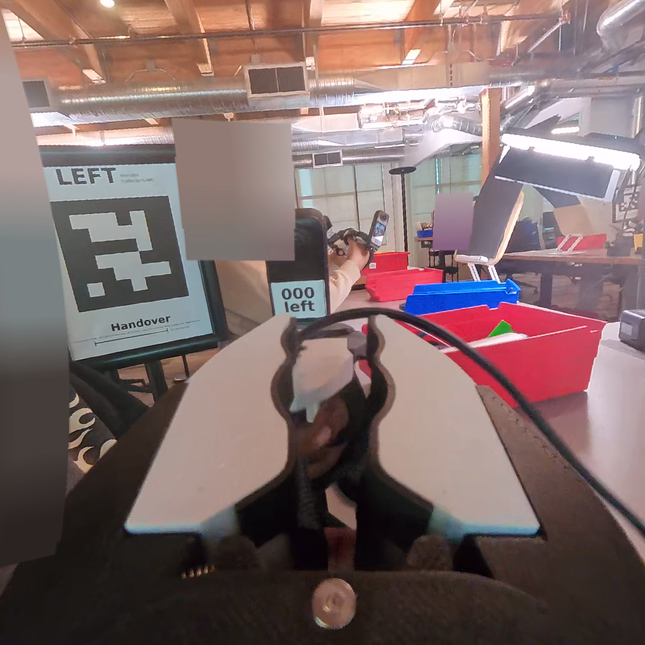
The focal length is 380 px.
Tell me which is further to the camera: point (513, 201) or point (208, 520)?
point (513, 201)

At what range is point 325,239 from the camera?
10.42 inches

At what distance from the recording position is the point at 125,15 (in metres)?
3.99

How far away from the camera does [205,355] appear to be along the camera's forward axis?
11.582 feet

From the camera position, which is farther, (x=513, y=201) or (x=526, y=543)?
(x=513, y=201)

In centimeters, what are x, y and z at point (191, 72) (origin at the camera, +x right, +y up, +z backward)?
(-152.7, 288.9, -465.7)

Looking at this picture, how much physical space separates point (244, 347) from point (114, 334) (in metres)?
0.54

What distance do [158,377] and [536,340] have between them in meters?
0.57

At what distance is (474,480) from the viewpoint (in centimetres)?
6.8

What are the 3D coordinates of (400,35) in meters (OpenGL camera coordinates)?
(0.938, 3.407, -4.718)

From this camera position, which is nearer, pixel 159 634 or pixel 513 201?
pixel 159 634

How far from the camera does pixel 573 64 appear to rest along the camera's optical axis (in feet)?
14.79

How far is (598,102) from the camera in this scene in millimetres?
4996

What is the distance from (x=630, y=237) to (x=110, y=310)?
9.118 ft

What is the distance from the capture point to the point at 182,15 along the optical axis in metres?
3.62

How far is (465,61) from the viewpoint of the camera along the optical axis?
4.80 meters

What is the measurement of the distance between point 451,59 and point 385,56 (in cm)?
80.2

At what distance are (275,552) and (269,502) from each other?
0.742 feet

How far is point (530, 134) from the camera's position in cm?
84.8

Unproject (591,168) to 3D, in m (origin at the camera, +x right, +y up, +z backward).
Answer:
(0.559, 0.316, -0.790)

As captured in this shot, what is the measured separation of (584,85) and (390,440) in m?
6.03
